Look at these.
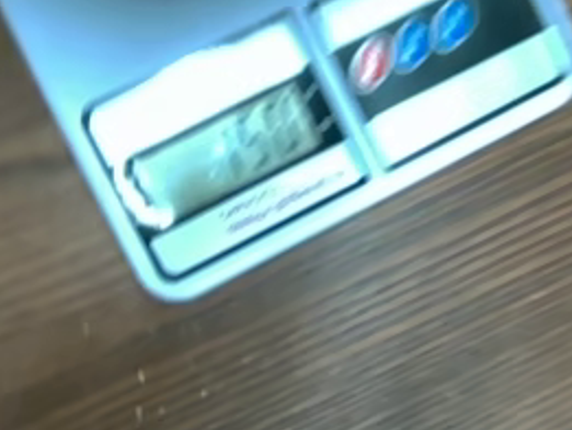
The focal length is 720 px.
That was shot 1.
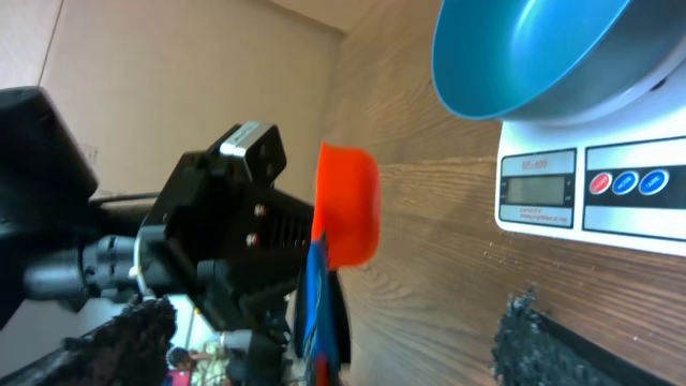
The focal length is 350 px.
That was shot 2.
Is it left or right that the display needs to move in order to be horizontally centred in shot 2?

left

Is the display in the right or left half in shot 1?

left

